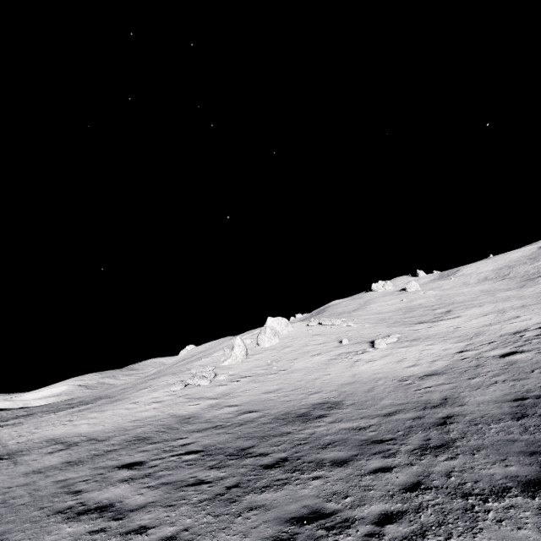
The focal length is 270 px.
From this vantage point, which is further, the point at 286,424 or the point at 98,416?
the point at 98,416

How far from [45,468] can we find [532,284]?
59.8 m

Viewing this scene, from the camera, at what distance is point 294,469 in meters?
7.76

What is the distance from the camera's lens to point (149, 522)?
20.7 ft

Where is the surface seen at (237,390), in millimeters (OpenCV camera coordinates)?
(-2413, 8704, 19547)

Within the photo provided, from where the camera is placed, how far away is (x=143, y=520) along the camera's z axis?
645 cm

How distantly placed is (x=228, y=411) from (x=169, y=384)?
10.5 m

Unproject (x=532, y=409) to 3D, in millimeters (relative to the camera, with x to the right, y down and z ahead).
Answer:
(8297, 4410, 8578)

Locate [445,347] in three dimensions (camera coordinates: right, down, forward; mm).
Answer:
(12795, 5670, 19828)

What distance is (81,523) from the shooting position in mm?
6711

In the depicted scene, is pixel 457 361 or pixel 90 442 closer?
pixel 90 442

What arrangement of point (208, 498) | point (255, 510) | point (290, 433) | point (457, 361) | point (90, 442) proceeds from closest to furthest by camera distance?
point (255, 510) < point (208, 498) < point (290, 433) < point (90, 442) < point (457, 361)

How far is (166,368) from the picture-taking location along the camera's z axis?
7369 centimetres

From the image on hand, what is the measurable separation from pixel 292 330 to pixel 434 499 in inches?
1126

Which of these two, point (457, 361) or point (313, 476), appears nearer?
point (313, 476)

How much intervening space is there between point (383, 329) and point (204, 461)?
24.3 meters

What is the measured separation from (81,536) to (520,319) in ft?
99.8

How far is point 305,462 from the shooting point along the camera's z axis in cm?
807

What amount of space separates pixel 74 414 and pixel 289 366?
16856 millimetres

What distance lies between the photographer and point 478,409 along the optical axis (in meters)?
9.53

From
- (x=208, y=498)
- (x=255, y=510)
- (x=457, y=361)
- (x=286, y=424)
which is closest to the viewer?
(x=255, y=510)

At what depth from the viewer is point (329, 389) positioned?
16.4 metres

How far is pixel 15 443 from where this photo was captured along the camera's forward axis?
1577 centimetres
